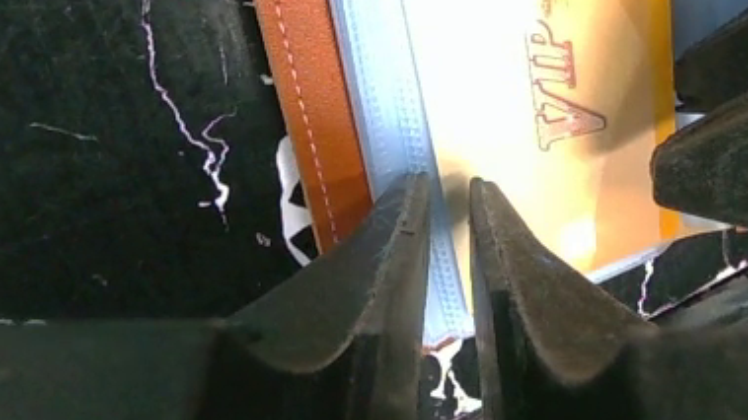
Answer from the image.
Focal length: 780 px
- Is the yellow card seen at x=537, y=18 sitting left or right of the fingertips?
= right
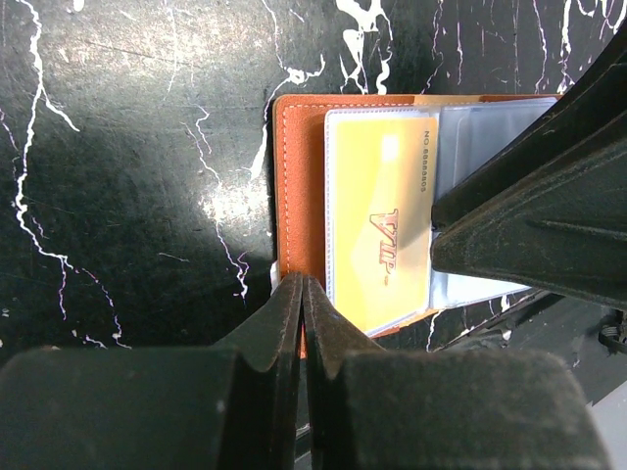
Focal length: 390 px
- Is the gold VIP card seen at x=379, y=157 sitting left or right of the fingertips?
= right
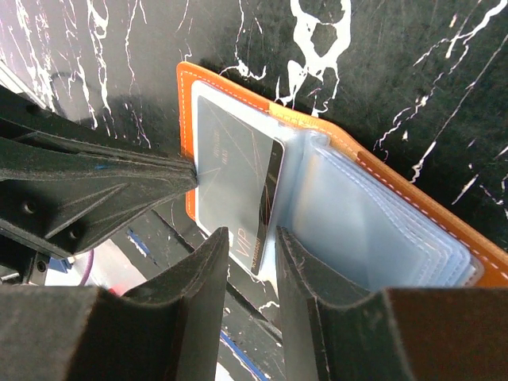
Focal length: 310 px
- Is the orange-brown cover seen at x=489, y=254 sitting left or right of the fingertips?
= right
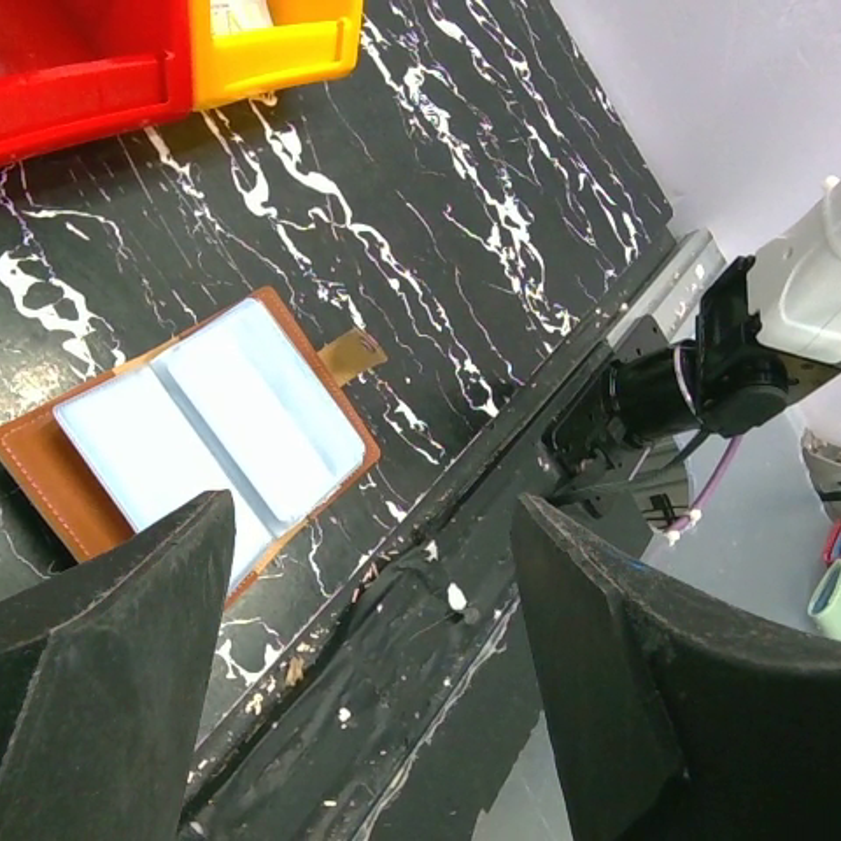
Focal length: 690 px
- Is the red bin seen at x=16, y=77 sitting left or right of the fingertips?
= left
